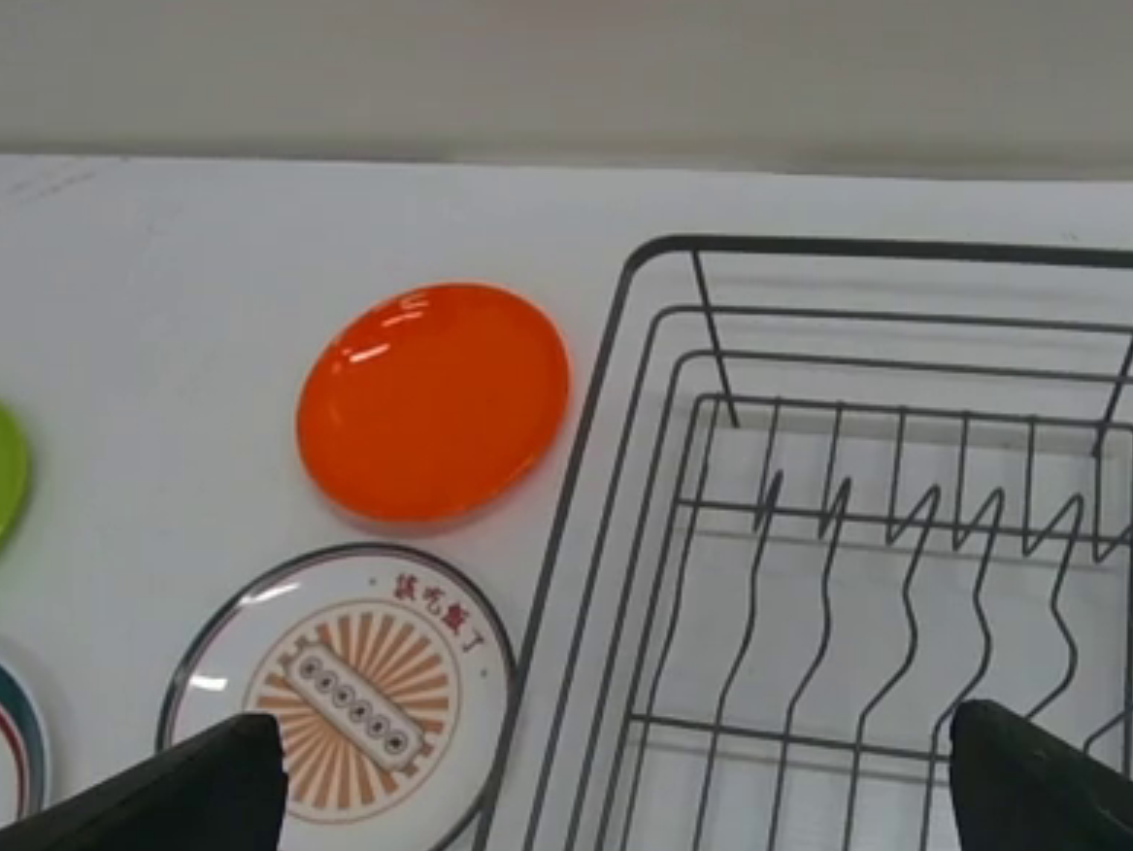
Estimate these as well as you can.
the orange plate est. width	148 millimeters
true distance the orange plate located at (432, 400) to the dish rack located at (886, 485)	247 millimeters
